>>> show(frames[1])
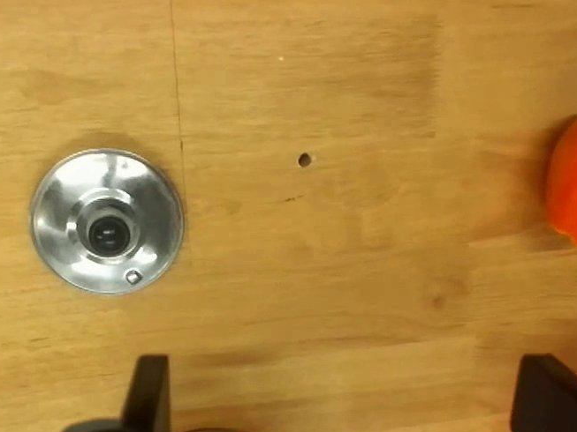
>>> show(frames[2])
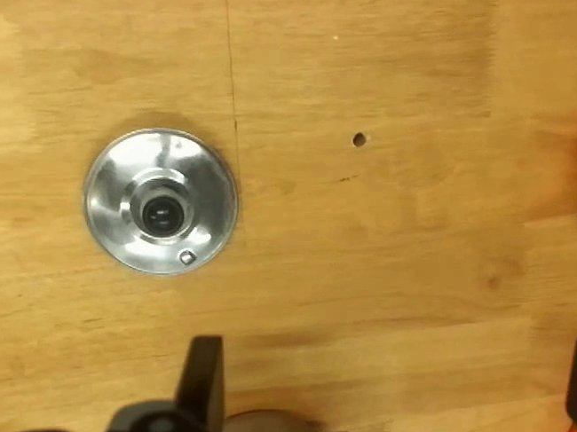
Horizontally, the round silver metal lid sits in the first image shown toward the left.
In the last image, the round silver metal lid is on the left.
